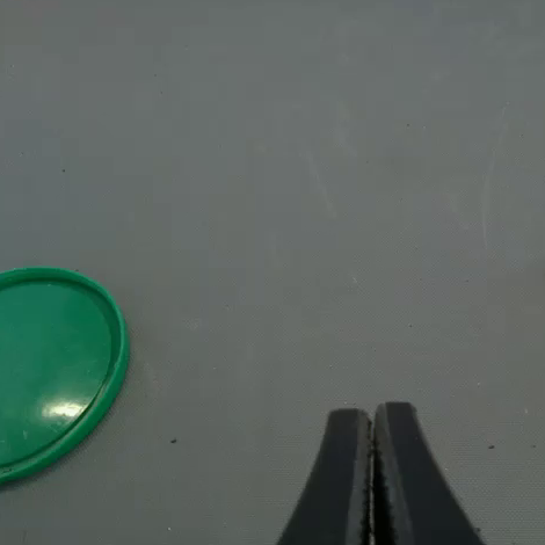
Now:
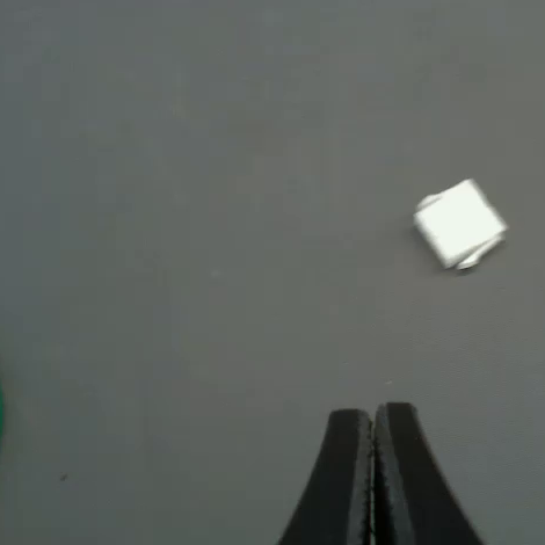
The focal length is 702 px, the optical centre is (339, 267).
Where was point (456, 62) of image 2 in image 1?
out of view
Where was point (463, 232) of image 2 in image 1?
out of view
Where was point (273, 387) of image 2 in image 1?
[398, 392]
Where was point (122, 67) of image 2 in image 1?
[299, 99]
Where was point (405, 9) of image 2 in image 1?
out of view
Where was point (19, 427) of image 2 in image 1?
[140, 385]
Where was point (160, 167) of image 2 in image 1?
[319, 181]
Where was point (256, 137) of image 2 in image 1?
[414, 168]
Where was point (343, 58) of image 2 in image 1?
[508, 115]
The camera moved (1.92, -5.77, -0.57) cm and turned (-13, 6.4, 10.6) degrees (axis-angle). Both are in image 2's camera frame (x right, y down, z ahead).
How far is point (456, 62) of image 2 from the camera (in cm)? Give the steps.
Same point in image 1: out of view, so can't triangulate
Depth ≈ 29.5 cm
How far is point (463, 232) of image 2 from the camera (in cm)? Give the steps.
Same point in image 1: out of view, so can't triangulate
Depth ≈ 25.5 cm
